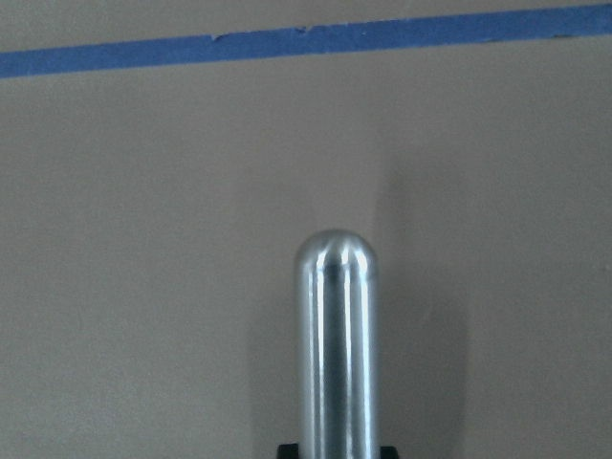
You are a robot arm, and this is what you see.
Q: In this picture, how far from the camera is the point at x=120, y=48?
(A) 44 centimetres
(B) 10 centimetres
(C) 17 centimetres
(D) 27 centimetres
A: C
Q: The point at x=293, y=386 closer than 40 centimetres to the lens?
(A) No
(B) Yes
A: B
Q: How much distance lies between the point at x=293, y=386 and the point at x=471, y=76, point to point?
(A) 23 centimetres
(B) 7 centimetres
(C) 13 centimetres
(D) 4 centimetres
A: C
Q: Say the depth of the point at x=338, y=405.
(A) 15 centimetres
(B) 7 centimetres
(C) 32 centimetres
A: A
Q: Give an estimate of the distance between the point at x=557, y=15 and the point at x=120, y=48.
(A) 15 centimetres
(B) 8 centimetres
A: A
